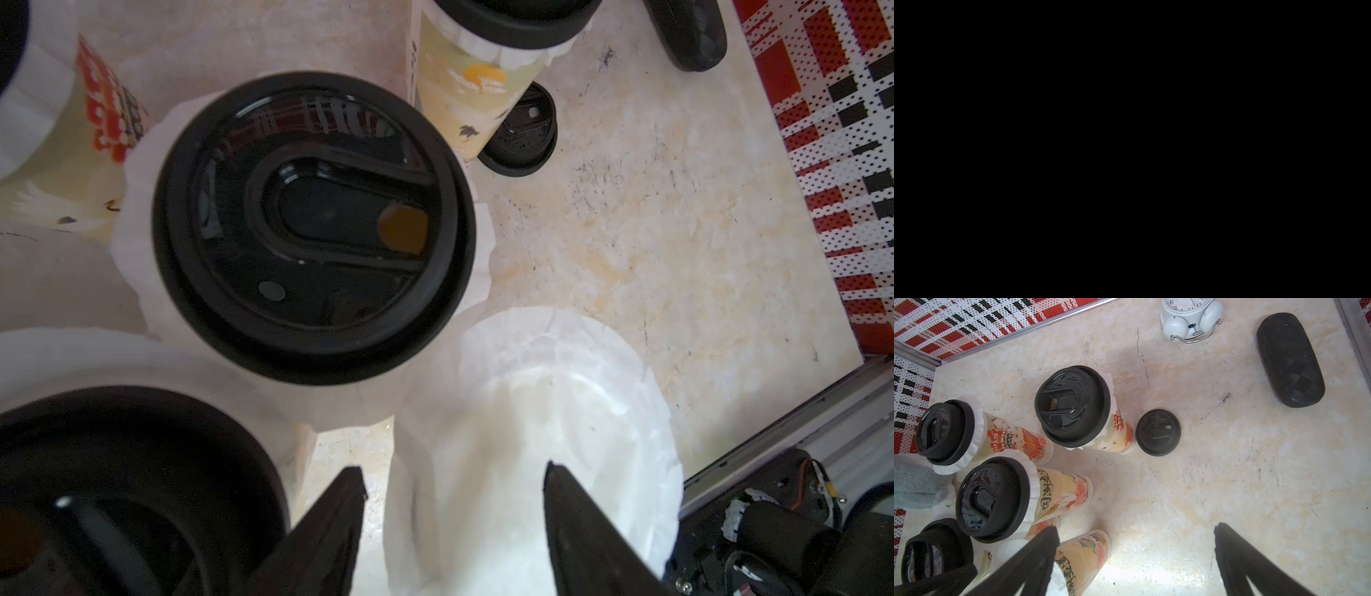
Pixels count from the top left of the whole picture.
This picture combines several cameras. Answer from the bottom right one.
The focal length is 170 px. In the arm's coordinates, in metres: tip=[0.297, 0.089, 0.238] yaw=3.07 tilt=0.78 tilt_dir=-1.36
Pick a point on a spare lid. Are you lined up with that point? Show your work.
Spare lid: pixel (1157, 432)
Going straight down, the gripper lands at: (1168, 509)
Gap right in the picture ~ -0.012 m
Gap up in the picture ~ 0.134 m
Picture right, in the arm's axes = (cos(yaw), sin(yaw)) = (cos(3.07), sin(3.07)) = (-0.997, 0.072)
Picture up, in the arm's axes = (-sin(yaw), cos(yaw)) = (-0.072, -0.997)
Move = gap right * picture right + gap up * picture up = -0.012 * (-0.997, 0.072) + 0.134 * (-0.072, -0.997) = (0.002, -0.134) m
Goal = tip + move = (0.297, 0.089) + (0.002, -0.134) = (0.299, -0.045) m
Length of the move = sqrt(0.002**2 + (-0.134)**2) = 0.134 m
Lined up (within 0.02 m)? 0.134 >= 0.02, so no
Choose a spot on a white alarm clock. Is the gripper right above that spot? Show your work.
White alarm clock: pixel (1191, 316)
Going straight down, the gripper lands at: (1168, 509)
Gap right in the picture ~ 0.065 m
Gap up in the picture ~ 0.330 m
Picture right, in the arm's axes = (cos(yaw), sin(yaw)) = (cos(3.07), sin(3.07)) = (-0.997, 0.072)
Picture up, in the arm's axes = (-sin(yaw), cos(yaw)) = (-0.072, -0.997)
Move = gap right * picture right + gap up * picture up = 0.065 * (-0.997, 0.072) + 0.330 * (-0.072, -0.997) = (-0.089, -0.324) m
Goal = tip + move = (0.297, 0.089) + (-0.089, -0.324) = (0.208, -0.235) m
Length of the move = sqrt((-0.089)**2 + (-0.324)**2) = 0.336 m
Lined up (within 0.02 m)? 0.336 >= 0.02, so no
